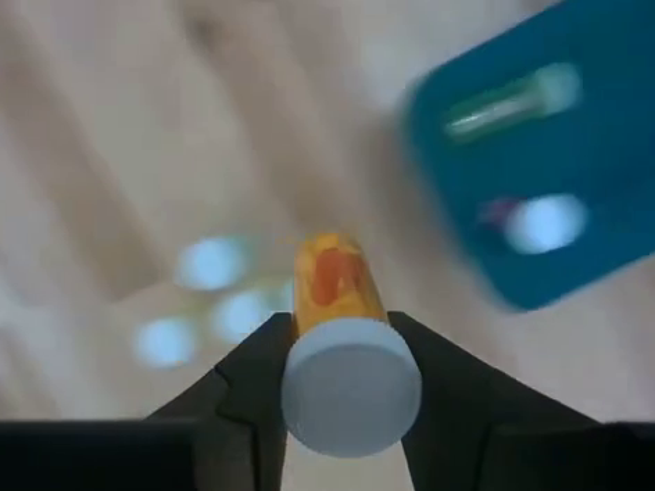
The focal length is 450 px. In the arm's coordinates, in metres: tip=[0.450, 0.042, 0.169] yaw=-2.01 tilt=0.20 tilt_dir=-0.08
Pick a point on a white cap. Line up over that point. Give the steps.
White cap: pixel (350, 382)
Spot straight below the gripper: (341, 329)
Error right in the image ~ 0.001 m
Error up in the image ~ 0.002 m
Image right, in the arm's axes = (cos(yaw), sin(yaw)) = (cos(-2.01), sin(-2.01)) = (-0.425, -0.905)
Image up, in the arm's axes = (-sin(yaw), cos(yaw)) = (0.905, -0.425)
Move = error right * image right + error up * image up = 0.001 * (-0.425, -0.905) + 0.002 * (0.905, -0.425) = (0.001, -0.002) m
New position = tip + move = (0.450, 0.042) + (0.001, -0.002) = (0.451, 0.040) m
Distance to move = sqrt(0.001**2 + (-0.002)**2) = 0.002 m
Lined up to begin with (within 0.02 m)? 0.002 < 0.02, so yes
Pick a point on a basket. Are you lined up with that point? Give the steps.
Basket: pixel (586, 167)
Spot straight below the gripper: (341, 329)
Error right in the image ~ 0.150 m
Error up in the image ~ 0.043 m
Image right, in the arm's axes = (cos(yaw), sin(yaw)) = (cos(-2.01), sin(-2.01)) = (-0.425, -0.905)
Image up, in the arm's axes = (-sin(yaw), cos(yaw)) = (0.905, -0.425)
Move = error right * image right + error up * image up = 0.150 * (-0.425, -0.905) + 0.043 * (0.905, -0.425) = (-0.025, -0.154) m
New position = tip + move = (0.450, 0.042) + (-0.025, -0.154) = (0.425, -0.112) m
Distance to move = sqrt((-0.025)**2 + (-0.154)**2) = 0.156 m
Lined up (within 0.02 m)? 0.156 >= 0.02, so no
